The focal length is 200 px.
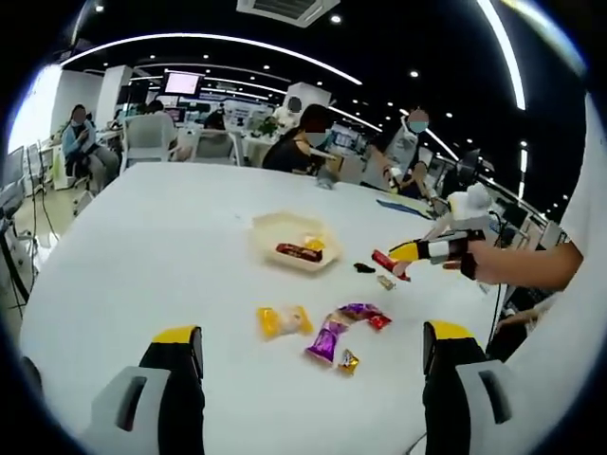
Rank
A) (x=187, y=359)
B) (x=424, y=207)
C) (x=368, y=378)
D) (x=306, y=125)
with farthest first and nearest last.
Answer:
(x=424, y=207) > (x=306, y=125) > (x=368, y=378) > (x=187, y=359)

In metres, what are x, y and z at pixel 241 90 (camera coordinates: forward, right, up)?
(4.818, -2.091, 4.396)

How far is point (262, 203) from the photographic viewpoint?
621mm

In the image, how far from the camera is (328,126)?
1.07 metres

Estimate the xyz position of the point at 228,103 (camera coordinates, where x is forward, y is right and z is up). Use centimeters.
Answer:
(493.3, -251.0, 400.0)

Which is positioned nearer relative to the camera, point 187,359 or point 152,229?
point 187,359

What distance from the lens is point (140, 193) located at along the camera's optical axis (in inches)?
17.72

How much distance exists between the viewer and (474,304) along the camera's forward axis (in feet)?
1.38

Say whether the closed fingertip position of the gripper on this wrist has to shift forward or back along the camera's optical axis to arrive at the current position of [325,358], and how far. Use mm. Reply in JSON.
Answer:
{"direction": "forward", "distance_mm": 95}

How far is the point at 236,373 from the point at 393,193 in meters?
1.67

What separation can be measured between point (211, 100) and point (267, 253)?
6.77m

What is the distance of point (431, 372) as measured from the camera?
6.5 cm

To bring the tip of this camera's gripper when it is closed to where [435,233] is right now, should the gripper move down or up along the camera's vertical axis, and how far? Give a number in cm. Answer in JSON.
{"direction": "up", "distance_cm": 4.9}

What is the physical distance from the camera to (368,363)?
9.14 inches

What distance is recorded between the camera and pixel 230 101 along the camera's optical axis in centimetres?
492.6

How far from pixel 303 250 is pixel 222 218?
0.22 m

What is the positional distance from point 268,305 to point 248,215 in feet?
0.98

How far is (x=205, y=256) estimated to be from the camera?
0.34 m

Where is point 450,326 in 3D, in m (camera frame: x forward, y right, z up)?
(0.085, 0.081, -0.054)

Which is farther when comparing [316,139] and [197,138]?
[197,138]

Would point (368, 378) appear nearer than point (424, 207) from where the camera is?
Yes

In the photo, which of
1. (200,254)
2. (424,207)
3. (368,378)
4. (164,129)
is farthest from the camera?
(424,207)

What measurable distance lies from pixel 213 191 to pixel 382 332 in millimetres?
620

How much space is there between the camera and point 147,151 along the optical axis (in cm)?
118.3

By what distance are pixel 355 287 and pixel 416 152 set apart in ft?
4.83

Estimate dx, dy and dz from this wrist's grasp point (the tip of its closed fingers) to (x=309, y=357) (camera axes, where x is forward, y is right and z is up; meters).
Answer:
(0.101, 0.003, -0.112)

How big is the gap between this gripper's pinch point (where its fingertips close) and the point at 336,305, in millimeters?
220
